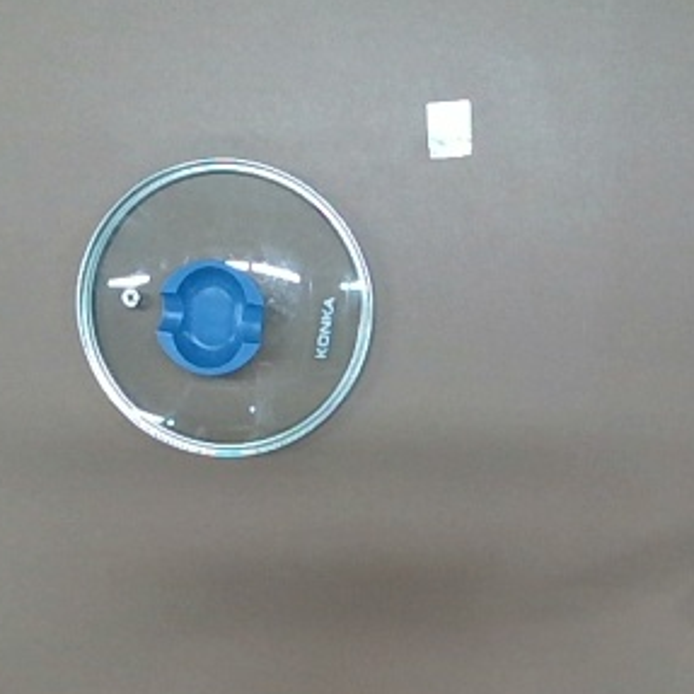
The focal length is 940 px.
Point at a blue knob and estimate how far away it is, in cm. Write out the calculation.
Position in the image: (214, 303)
Edges: (210, 259), (210, 376)
Size in the image = 376 - 259 = 117 px
Physical size ≈ 6.1 cm
Depth = focal length · physical size / size in the image = 940 · 6.1 / 117 = 49.0 cm
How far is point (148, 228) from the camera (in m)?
0.538
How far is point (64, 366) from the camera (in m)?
0.556
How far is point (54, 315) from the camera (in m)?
0.551
